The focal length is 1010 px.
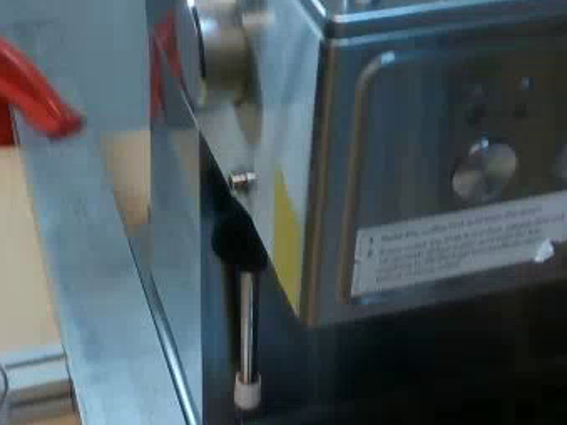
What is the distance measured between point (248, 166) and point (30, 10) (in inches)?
23.48

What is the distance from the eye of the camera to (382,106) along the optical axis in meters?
0.262

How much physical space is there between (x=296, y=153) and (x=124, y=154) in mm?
456

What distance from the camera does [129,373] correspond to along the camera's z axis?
0.526m

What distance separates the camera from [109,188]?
657 millimetres

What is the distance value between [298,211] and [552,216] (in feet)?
0.253

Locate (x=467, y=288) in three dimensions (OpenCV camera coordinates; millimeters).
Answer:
(56, 24, 316)

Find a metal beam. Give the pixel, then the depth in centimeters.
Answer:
[112, 415], 50.2 centimeters

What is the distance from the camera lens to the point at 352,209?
0.281m

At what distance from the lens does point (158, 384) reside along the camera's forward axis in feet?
1.711

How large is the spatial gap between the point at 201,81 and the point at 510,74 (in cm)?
10.0

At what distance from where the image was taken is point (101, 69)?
860mm

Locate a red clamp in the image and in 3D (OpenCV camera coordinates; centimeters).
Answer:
(19, 81), at (-18.9, -9.4, 72.5)

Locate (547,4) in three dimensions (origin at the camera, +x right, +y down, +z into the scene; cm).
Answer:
(6.5, -5.1, 26.2)

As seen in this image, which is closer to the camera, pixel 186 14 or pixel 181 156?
pixel 186 14

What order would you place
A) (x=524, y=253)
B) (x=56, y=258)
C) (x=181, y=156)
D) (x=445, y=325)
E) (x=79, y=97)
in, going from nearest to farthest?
(x=524, y=253) → (x=181, y=156) → (x=445, y=325) → (x=56, y=258) → (x=79, y=97)

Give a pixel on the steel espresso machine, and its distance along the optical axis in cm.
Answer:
(462, 179), 28.7 cm

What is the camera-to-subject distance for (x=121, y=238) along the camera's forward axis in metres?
0.616

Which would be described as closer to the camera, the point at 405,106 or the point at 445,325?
the point at 405,106

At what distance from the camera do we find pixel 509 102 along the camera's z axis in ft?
0.904
